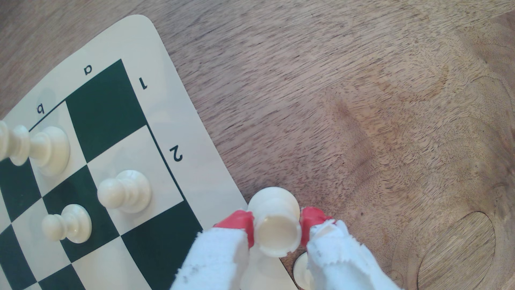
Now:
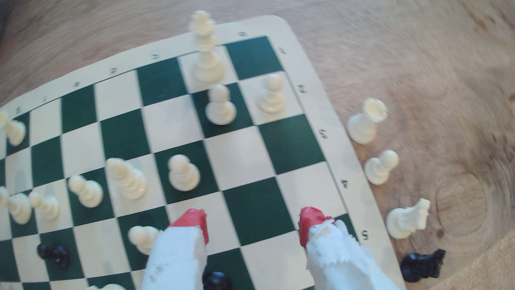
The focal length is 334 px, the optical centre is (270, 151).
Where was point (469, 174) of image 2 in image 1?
[474, 214]
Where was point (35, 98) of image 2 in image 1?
out of view
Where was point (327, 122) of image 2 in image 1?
[221, 207]
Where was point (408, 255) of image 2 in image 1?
out of view
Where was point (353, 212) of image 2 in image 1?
out of view
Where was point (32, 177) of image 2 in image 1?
out of view
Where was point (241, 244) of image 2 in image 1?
out of view
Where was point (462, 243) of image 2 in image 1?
out of view
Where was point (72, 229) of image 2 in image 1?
out of view
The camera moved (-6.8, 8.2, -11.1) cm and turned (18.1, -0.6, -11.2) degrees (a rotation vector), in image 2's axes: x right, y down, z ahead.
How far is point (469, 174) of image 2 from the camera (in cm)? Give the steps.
In image 1: (474, 214)
Lens distortion: too large to triangulate
Depth ~ 23.7 cm
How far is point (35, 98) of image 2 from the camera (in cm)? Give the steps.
In image 1: out of view, so can't triangulate
Depth ~ 21.6 cm
